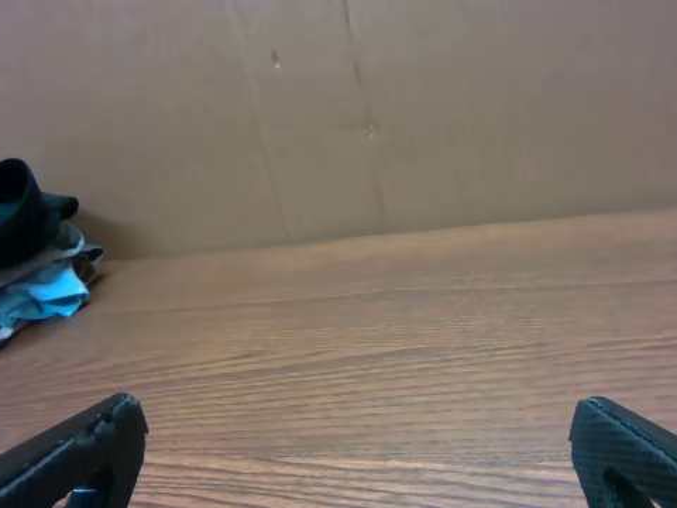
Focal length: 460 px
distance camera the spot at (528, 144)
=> The camera is 22.4 in from the spot at (528, 144).
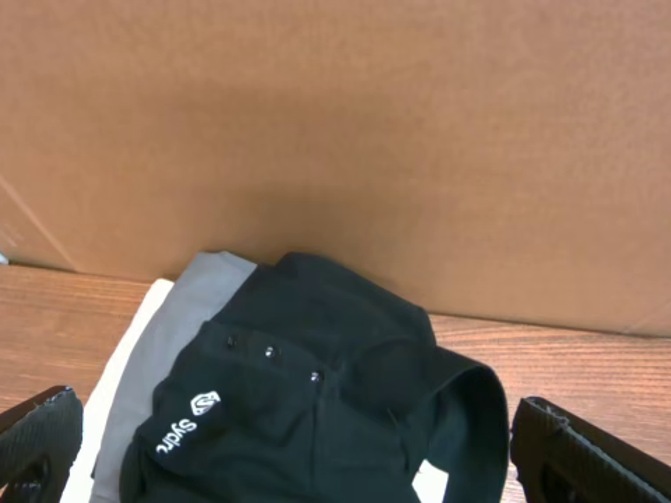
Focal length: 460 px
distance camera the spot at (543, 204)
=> The camera is 14.9 in from the spot at (543, 204).
